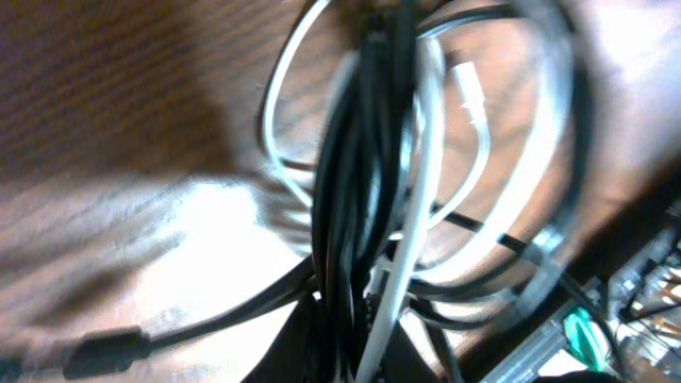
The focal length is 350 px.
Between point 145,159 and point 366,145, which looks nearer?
point 366,145

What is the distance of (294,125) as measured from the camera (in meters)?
0.132

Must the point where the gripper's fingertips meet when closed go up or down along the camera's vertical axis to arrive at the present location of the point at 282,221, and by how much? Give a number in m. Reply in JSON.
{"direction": "up", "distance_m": 0.021}

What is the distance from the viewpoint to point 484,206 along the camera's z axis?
20.4cm

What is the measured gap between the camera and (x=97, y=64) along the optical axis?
9.8 centimetres

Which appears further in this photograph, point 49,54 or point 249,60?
point 249,60

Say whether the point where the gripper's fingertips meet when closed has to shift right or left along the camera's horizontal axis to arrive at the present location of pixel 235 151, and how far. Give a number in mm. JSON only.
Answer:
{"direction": "left", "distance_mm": 38}

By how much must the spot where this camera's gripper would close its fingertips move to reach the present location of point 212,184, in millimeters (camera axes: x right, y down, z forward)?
(-47, -36, 31)

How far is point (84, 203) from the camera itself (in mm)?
110

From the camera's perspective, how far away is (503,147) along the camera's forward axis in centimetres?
19.1

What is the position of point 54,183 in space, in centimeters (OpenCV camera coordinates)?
(-8.8, -0.3, 10.4)

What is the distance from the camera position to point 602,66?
20.3 centimetres

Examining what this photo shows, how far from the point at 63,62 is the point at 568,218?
0.295m

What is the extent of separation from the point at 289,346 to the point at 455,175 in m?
0.141

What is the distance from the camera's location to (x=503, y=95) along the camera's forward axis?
176mm

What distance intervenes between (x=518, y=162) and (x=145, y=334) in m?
0.207

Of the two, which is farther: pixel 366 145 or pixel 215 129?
pixel 215 129

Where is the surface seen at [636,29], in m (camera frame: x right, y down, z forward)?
(0.175, -0.097, 0.204)

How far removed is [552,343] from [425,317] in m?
0.144

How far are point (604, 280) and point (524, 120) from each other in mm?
163

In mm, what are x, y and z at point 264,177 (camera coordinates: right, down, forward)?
(-30, -6, 134)

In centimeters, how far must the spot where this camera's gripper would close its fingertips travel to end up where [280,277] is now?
6.7

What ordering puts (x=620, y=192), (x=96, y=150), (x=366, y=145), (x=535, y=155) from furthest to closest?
1. (x=620, y=192)
2. (x=535, y=155)
3. (x=96, y=150)
4. (x=366, y=145)

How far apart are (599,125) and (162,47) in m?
0.255

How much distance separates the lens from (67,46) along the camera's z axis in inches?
3.69

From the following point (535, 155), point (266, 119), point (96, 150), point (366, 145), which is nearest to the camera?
point (366, 145)

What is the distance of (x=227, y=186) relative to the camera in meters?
0.129
